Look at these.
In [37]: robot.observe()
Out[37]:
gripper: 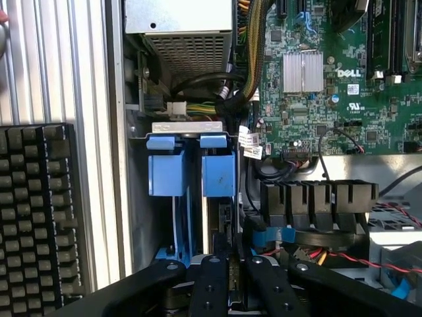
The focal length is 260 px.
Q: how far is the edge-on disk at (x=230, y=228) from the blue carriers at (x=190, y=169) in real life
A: About 0.054 meters apart.
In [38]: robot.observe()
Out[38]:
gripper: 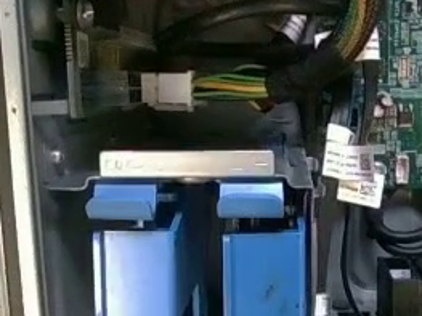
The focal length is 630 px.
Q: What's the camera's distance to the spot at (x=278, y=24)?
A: 0.290 meters.
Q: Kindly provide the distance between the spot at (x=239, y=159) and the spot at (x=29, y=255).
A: Just about 0.056 meters.
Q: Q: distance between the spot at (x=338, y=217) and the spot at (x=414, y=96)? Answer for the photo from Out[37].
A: It's about 0.184 meters.
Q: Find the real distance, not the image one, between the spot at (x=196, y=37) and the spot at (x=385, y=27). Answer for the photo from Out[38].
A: It's about 0.106 meters.
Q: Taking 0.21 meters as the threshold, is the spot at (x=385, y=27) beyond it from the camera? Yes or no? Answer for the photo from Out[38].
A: yes
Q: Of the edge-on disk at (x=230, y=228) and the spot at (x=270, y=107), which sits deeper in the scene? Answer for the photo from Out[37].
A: I think the spot at (x=270, y=107).
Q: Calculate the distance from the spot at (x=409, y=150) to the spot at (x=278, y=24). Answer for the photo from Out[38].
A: Looks like 0.084 meters.
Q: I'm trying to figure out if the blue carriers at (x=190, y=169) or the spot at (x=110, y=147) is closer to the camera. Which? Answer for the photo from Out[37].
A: The blue carriers at (x=190, y=169) sits closer.
